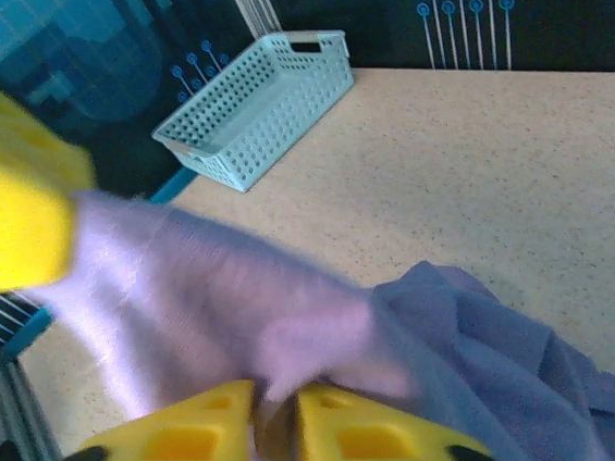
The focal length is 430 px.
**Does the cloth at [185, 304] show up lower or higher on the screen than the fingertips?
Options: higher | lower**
higher

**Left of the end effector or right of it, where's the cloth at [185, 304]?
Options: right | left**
left

